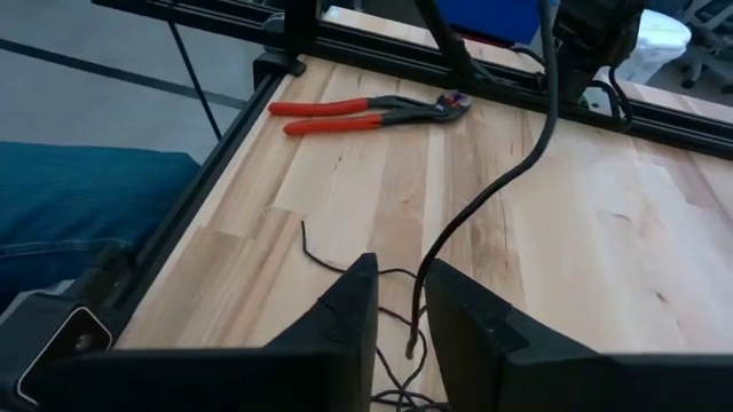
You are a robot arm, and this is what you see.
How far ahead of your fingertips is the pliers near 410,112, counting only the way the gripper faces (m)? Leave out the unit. 0.338
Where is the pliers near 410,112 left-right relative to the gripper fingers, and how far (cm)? 3.7 right
